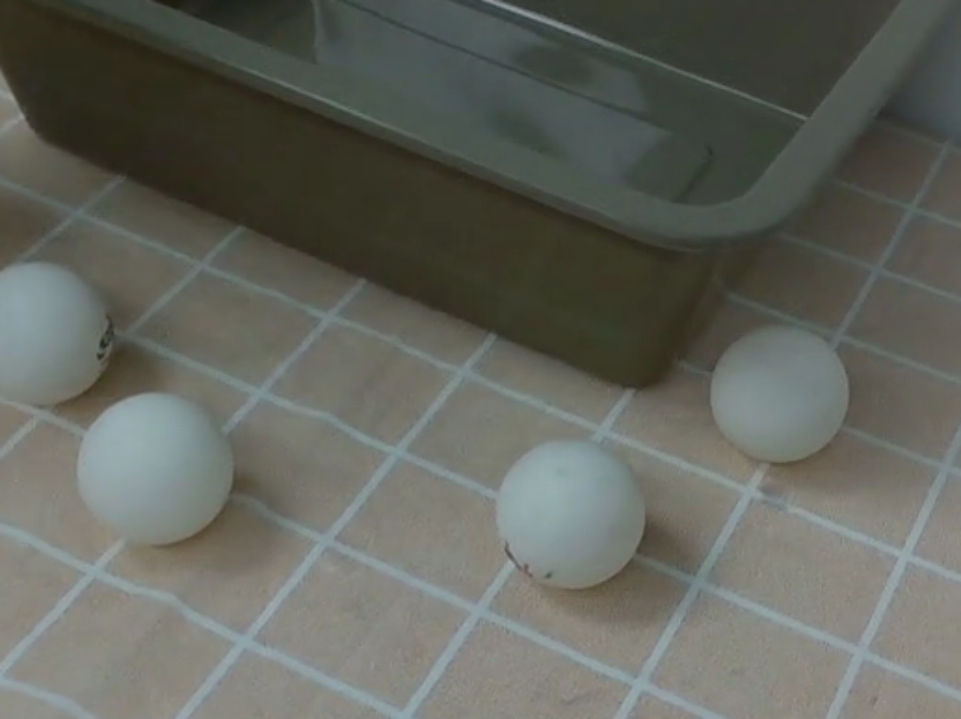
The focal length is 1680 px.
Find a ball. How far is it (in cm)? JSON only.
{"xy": [573, 495], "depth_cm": 43.5}
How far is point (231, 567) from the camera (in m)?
0.45
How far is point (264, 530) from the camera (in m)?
0.46
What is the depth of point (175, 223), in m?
0.55
